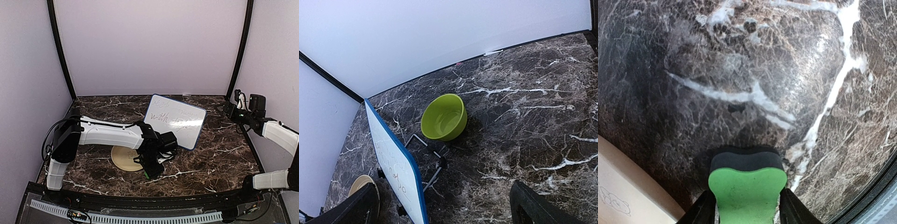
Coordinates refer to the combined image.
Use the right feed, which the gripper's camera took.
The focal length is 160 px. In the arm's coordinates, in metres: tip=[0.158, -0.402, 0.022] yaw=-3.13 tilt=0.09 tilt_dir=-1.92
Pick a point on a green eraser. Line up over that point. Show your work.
Green eraser: pixel (747, 189)
Where the gripper would land: (747, 197)
Error right in the picture ≈ 0.000 m
Error up in the picture ≈ 0.020 m
Picture right, in the arm's axes = (cos(yaw), sin(yaw)) = (cos(-3.13), sin(-3.13)) = (-1.000, -0.012)
Picture up, in the arm's axes = (-sin(yaw), cos(yaw)) = (0.012, -1.000)
Move = error right · picture right + error up · picture up = 0.000 · (-1.000, -0.012) + 0.020 · (0.012, -1.000) = (0.000, -0.020) m
Goal = tip + move = (0.158, -0.402) + (0.000, -0.020) = (0.158, -0.422) m
Length of the move = √(0.000² + (-0.020)²) = 0.02000 m
Already lined up (within 0.02 m)? 0.02000 ≥ 0.02, so no
